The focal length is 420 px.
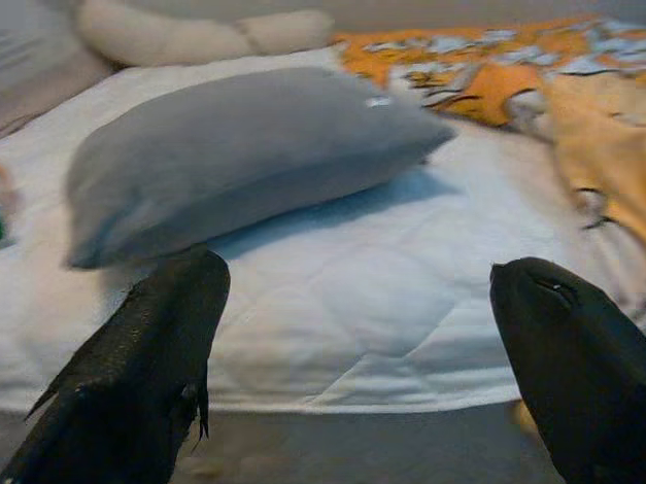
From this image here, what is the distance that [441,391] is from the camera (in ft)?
1.24

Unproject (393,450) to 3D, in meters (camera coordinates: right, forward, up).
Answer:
(0.072, 0.427, -0.215)

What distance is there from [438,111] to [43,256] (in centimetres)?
60.1

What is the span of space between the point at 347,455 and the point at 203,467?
15.3cm

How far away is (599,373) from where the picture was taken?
0.06 m

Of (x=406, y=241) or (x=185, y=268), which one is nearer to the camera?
(x=185, y=268)

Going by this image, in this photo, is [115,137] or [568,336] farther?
[115,137]

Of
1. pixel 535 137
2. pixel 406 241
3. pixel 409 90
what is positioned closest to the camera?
pixel 406 241

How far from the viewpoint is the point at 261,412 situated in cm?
37.7

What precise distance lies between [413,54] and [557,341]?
1.08m

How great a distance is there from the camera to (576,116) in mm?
452

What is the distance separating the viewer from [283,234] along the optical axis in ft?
1.46

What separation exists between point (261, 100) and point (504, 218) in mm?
279

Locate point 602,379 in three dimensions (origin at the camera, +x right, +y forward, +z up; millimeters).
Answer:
(43, 63, -21)

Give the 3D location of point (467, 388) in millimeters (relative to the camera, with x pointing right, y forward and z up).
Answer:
(131, 378, -134)

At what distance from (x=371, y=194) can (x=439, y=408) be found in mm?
244

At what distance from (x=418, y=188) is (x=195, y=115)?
0.26m

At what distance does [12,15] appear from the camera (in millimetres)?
937

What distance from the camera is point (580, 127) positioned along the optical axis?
0.44 meters

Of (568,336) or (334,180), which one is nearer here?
(568,336)

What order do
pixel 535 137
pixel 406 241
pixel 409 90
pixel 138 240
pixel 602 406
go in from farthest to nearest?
1. pixel 409 90
2. pixel 535 137
3. pixel 406 241
4. pixel 138 240
5. pixel 602 406

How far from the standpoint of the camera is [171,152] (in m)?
0.36

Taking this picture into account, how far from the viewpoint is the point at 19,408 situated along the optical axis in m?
0.38
